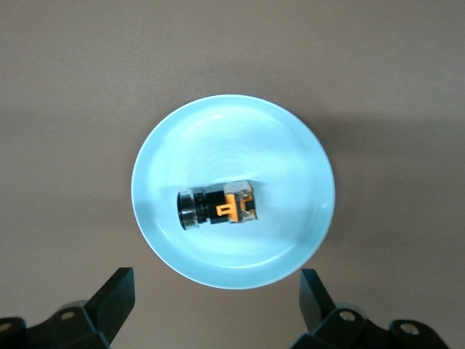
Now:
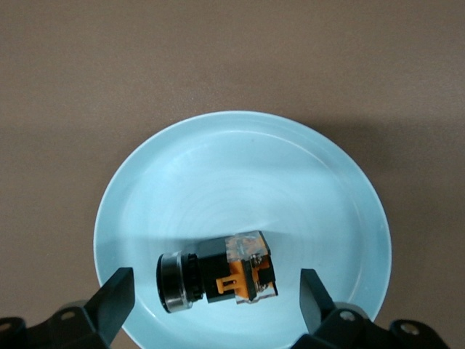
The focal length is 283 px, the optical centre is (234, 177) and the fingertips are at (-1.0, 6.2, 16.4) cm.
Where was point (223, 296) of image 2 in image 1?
[221, 218]
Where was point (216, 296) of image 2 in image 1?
[216, 217]
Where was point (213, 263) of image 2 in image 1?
[215, 196]
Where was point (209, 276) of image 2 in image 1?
[211, 204]
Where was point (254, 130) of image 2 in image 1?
[246, 109]
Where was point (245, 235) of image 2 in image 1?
[237, 182]
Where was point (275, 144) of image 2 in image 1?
[260, 119]
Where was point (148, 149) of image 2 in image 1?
[171, 120]
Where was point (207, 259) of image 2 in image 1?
[210, 194]
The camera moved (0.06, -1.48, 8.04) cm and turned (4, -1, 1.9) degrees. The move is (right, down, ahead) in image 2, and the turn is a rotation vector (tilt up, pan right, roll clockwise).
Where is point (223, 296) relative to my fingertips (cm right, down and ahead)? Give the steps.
Same point in image 1: (221, 218)
Lens distortion: small
With the camera's turn undone = (221, 218) rotated by (-4, 1, -1.9) degrees = (228, 239)
Parallax in y = 239 - 296 = -57 px
Pixels from centre = 239 - 177 = 62 px
Depth = (focal length * move down - pixels from centre * move ahead) / parallax = (283 * (-1.48) - 62 * 8.04) / (-57) = (-418.84 - 498.48) / (-57) = -917.32 / (-57) = 16.1 cm
Right of the camera = (x - centre x) * depth / focal length = (223 - 234) * 16.1 / 283 = -0.6 cm
Down from the camera = (y - centre y) * depth / focal length = (296 - 177) * 16.1 / 283 = 6.8 cm
From the fingertips = (right, down, depth) - fingertips = (-0.6, 6.8, 16.1) - (-1.0, 6.2, 16.4) = (0.4, 0.6, -0.3) cm
Between the fingers? yes
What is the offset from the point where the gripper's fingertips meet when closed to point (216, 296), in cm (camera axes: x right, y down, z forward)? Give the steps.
Same point in image 1: (216, 217)
Lens distortion: small
With the camera's turn undone = (216, 217) rotated by (-4, 1, -1.9) degrees = (222, 238)
Parallax in y = 238 - 296 = -58 px
Pixels from centre = 238 - 177 = 61 px
Depth = (focal length * move down - pixels from centre * move ahead) / parallax = (283 * (-1.48) - 61 * 8.04) / (-58) = (-418.84 - 490.44) / (-58) = -909.28 / (-58) = 15.7 cm
Right of the camera = (x - centre x) * depth / focal length = (216 - 234) * 15.7 / 283 = -1.0 cm
Down from the camera = (y - centre y) * depth / focal length = (296 - 177) * 15.7 / 283 = 6.6 cm
From the fingertips = (right, down, depth) - fingertips = (-1.0, 6.6, 15.7) - (-1.0, 6.2, 16.4) = (0.0, 0.4, -0.7) cm
Between the fingers? yes
